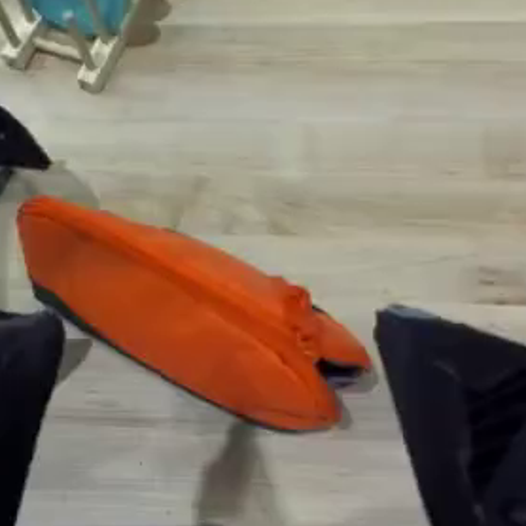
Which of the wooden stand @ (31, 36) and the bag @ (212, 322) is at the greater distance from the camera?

The wooden stand is farther.

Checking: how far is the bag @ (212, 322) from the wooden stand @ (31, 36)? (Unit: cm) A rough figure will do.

Roughly 31 cm in a straight line.

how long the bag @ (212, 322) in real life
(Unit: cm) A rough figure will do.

Roughly 20 cm at its longest.

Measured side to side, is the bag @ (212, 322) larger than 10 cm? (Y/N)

N.

